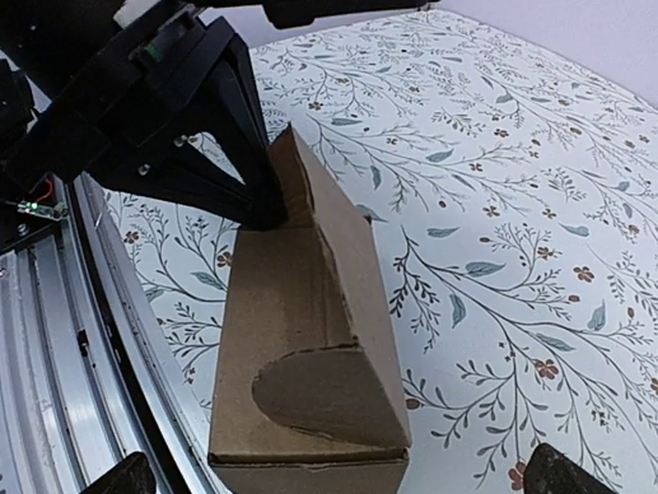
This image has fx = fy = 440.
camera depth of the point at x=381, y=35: 64.9 centimeters
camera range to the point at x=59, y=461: 20.4 centimeters
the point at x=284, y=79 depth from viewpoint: 53.0 centimeters
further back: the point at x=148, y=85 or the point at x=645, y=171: the point at x=645, y=171
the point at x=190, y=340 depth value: 26.7 centimeters
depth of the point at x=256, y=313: 16.3 centimeters
